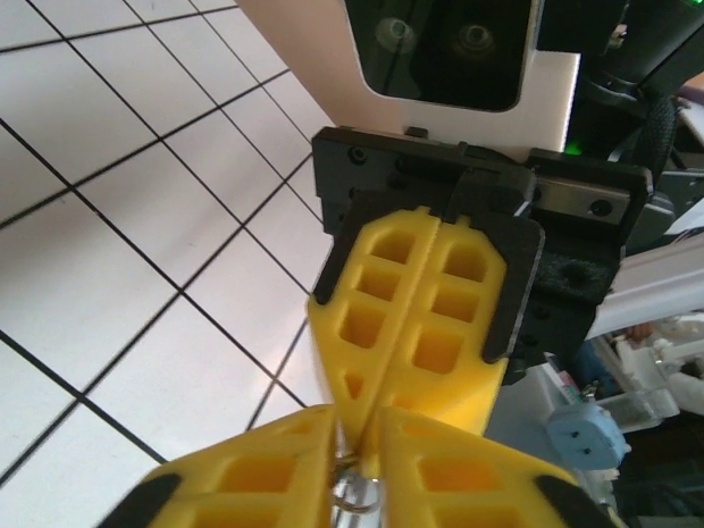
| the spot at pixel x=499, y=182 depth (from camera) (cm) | 12.4 |
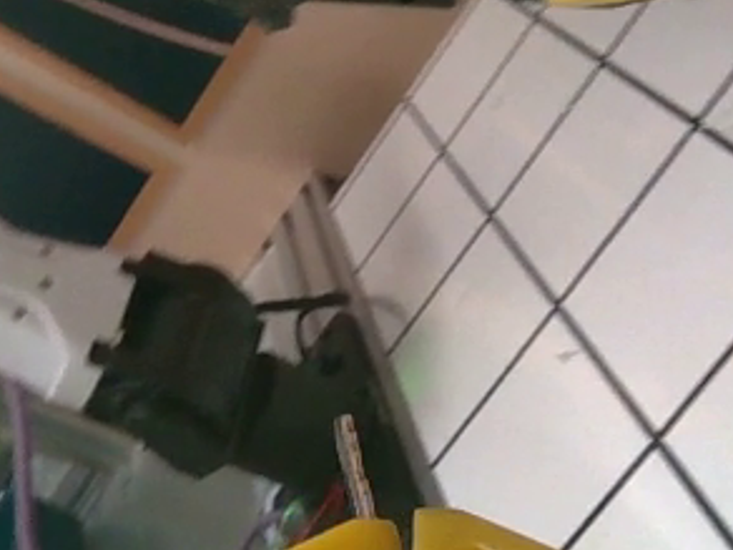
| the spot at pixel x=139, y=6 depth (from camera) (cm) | 71.5 |
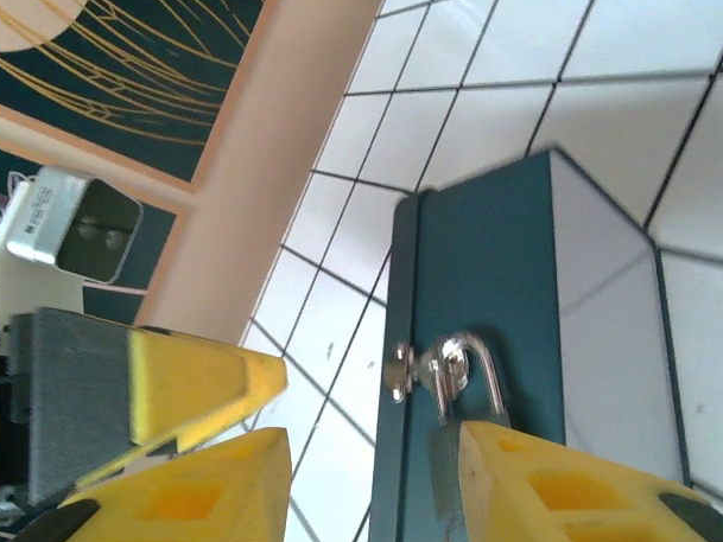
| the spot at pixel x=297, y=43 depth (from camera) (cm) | 59.1 |
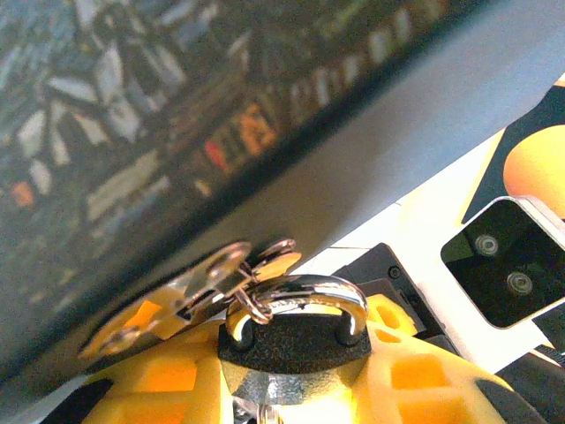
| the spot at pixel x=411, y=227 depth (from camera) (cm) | 76.5 |
